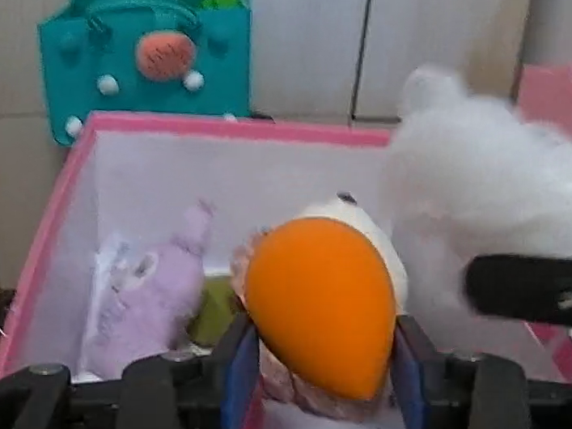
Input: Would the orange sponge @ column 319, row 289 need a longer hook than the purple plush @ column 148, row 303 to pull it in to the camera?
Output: no
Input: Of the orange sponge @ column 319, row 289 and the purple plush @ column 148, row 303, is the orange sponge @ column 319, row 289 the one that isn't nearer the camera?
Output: no
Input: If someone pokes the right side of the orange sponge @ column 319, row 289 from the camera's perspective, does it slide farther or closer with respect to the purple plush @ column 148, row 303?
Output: closer
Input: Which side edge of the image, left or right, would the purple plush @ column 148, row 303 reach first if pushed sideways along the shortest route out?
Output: left
